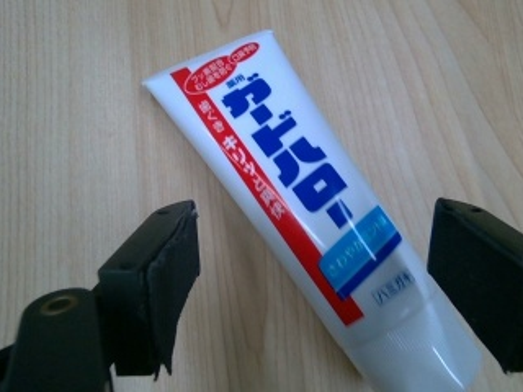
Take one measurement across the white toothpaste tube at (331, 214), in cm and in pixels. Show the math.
Physical size ≈ 4.1 cm
Edge pixels: (277, 255), (368, 187)
Apparent size = √((368 − 277)² + (255 − 187)²) = 114 px
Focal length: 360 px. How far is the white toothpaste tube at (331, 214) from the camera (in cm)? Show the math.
Distance = focal length × physical size ÷ apparent size = 360 × 4.1 ÷ 114 = 12.9 cm
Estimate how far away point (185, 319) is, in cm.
13.4
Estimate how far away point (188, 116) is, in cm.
13.8
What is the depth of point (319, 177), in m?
0.125
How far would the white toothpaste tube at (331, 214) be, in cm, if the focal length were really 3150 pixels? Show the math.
Distance = focal length × physical size ÷ apparent size = 3150 × 4.1 ÷ 114 = 113.3 cm
